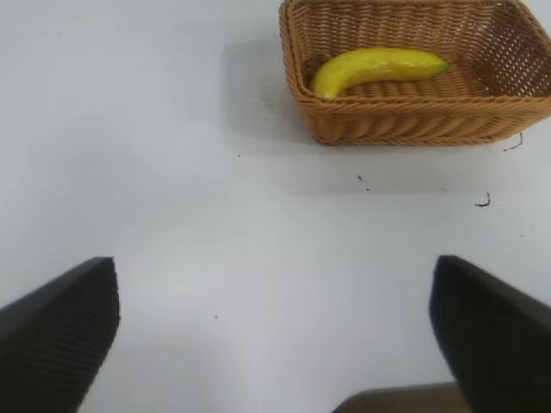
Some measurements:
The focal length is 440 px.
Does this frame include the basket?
Yes.
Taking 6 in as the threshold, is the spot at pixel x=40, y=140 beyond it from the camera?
Yes.
